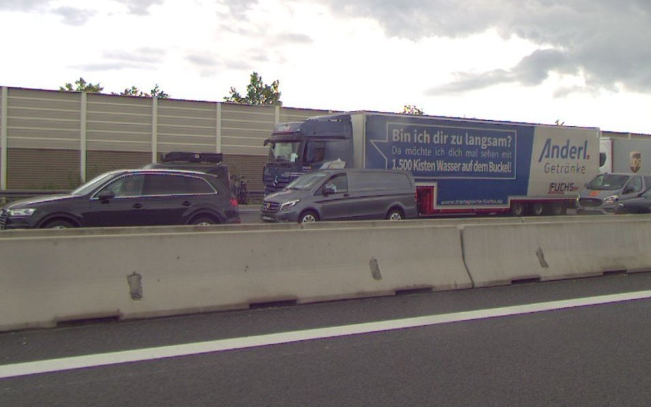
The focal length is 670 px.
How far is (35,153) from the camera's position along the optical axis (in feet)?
113

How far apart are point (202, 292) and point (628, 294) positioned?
5.32 m

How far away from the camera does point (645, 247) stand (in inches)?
451

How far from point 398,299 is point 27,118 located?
31.4 metres

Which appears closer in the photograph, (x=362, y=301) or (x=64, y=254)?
(x=64, y=254)

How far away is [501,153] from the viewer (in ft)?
95.0

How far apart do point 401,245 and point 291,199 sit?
36.4 feet

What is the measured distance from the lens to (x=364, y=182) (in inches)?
816

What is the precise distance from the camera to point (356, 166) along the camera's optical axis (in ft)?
67.7

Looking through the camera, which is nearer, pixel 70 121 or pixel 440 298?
pixel 440 298

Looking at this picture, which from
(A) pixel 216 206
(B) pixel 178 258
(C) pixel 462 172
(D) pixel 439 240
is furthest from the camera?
(C) pixel 462 172

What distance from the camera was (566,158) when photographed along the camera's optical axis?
31.2 meters

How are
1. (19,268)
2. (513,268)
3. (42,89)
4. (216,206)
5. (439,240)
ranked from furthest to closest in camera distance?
(42,89) → (216,206) → (513,268) → (439,240) → (19,268)

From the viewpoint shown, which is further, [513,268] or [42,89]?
[42,89]

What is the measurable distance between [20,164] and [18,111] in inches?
105

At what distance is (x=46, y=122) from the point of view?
34684 mm

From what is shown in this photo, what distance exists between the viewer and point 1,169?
3336 centimetres

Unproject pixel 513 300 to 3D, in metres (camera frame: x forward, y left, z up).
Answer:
(7.97, -2.17, -1.07)

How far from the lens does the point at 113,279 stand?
6.57 m

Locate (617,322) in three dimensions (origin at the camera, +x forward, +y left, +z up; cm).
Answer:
(705, -295, -115)

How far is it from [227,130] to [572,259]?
32.0m

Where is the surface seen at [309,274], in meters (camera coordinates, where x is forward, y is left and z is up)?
(7.78, 0.20, -0.78)

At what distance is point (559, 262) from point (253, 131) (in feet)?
107
